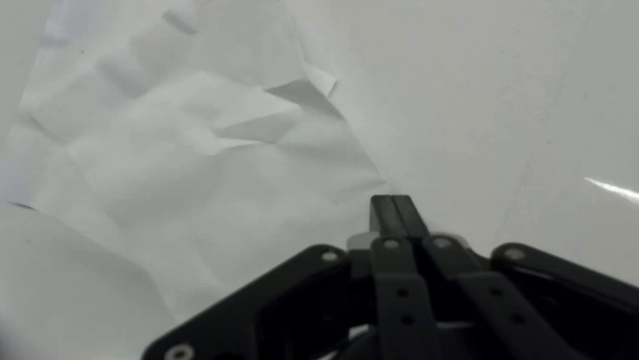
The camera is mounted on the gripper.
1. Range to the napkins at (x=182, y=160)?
The napkins at (x=182, y=160) sits about 7.9 inches away.
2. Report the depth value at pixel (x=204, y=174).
About 7.9 inches from the camera.
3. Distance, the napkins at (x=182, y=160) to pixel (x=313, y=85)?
About 2.7 inches, straight-line.
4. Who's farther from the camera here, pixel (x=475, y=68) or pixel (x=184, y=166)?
Probably pixel (x=184, y=166).
